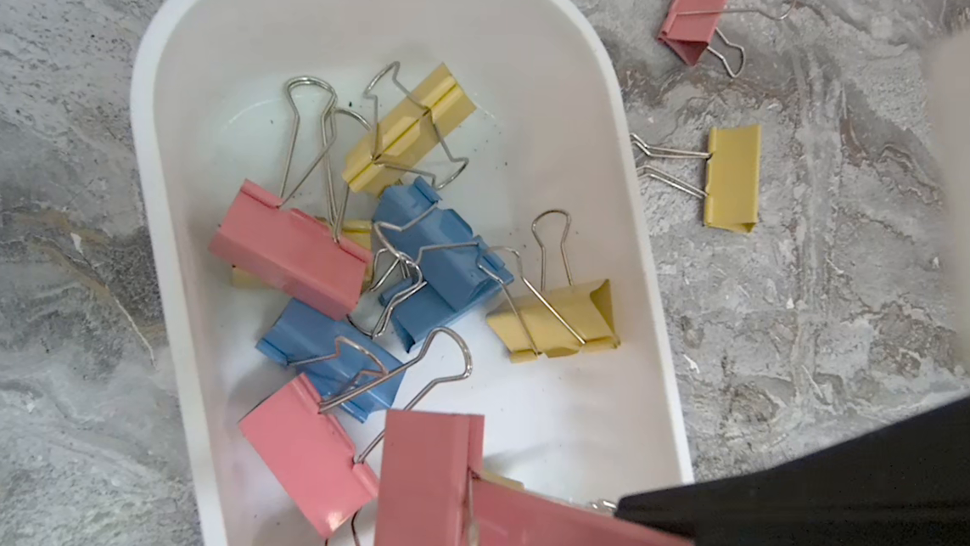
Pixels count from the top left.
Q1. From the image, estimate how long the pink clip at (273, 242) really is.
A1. 1.9 inches

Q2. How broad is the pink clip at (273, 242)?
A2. 1.0 inches

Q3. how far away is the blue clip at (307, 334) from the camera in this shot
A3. 8.0 inches

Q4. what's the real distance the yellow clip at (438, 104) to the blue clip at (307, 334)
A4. 3.5 inches

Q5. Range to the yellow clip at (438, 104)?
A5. 7.8 inches

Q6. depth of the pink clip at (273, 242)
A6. 7.6 inches

